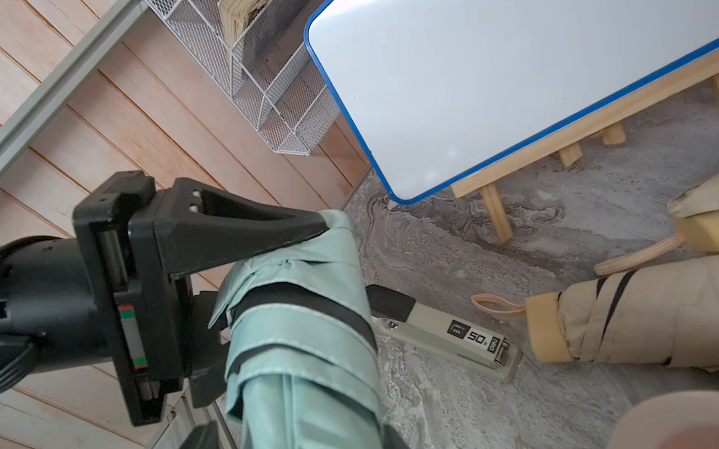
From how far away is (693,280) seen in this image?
0.266m

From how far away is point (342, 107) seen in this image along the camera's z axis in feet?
1.308

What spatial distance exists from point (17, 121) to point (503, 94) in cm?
59.2

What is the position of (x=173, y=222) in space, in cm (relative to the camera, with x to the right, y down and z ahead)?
(-6.7, -0.1, 11.4)

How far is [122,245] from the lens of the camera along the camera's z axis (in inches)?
4.55

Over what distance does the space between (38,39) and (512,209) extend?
65.3cm

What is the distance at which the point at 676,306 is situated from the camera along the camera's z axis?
0.265m

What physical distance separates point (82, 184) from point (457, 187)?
1.735 ft

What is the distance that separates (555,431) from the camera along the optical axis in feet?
0.927

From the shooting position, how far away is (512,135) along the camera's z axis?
1.187ft

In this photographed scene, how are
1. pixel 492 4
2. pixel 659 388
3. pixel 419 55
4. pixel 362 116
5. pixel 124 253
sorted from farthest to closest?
1. pixel 362 116
2. pixel 419 55
3. pixel 492 4
4. pixel 659 388
5. pixel 124 253

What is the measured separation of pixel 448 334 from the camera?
13.11 inches

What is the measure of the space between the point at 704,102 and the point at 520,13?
7.75 inches

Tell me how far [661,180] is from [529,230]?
0.104m

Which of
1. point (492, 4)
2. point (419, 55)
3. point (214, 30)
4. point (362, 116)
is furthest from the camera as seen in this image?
point (214, 30)

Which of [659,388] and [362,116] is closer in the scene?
[659,388]

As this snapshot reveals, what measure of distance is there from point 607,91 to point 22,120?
0.662 m

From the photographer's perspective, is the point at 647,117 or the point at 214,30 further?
the point at 214,30

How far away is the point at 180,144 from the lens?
1.759 ft

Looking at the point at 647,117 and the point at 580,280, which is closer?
the point at 580,280

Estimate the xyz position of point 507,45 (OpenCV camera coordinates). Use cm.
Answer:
(12.3, -14.4, 33.8)

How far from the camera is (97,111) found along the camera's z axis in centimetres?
46.1

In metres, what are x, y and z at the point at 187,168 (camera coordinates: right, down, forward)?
(-0.294, -0.090, 0.548)
